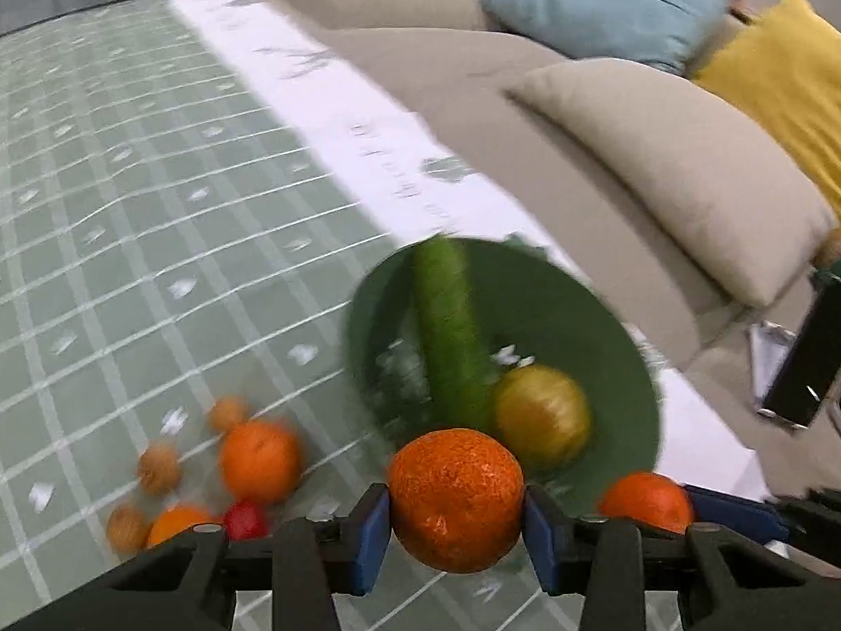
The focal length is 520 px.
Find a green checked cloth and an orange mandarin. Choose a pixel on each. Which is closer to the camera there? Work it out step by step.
Green checked cloth: pixel (80, 246), depth ≈ 31.2 cm
Orange mandarin: pixel (456, 501), depth ≈ 13.5 cm
Comparison: 13.5 < 31.2
Answer: orange mandarin
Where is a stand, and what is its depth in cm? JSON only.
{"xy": [815, 353], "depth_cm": 42.4}
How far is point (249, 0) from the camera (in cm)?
65.4
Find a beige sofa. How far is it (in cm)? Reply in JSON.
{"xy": [528, 142], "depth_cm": 58.5}
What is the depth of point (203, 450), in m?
0.272
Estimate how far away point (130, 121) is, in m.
0.403
